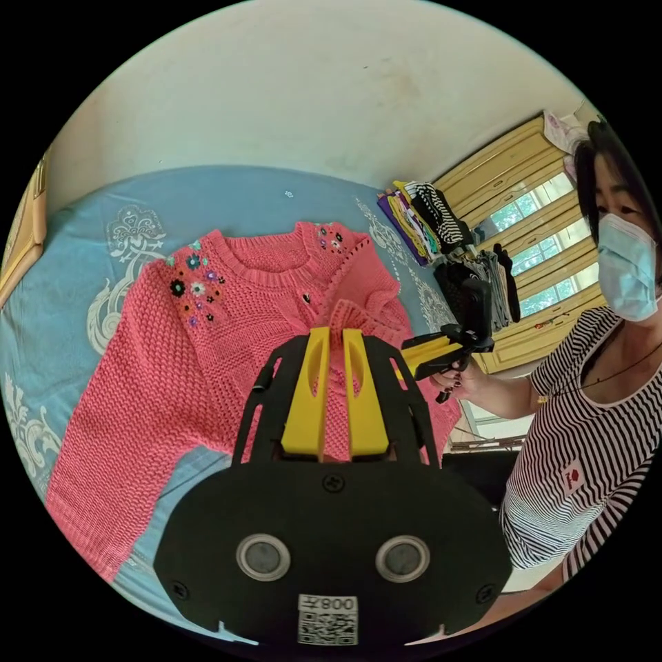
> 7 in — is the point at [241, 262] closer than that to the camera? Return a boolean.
False
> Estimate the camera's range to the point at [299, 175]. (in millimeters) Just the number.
503
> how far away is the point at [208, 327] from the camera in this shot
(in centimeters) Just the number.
23.5
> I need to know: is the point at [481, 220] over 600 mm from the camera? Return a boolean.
True
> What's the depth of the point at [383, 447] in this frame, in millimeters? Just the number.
61
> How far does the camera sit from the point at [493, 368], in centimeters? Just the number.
162.0
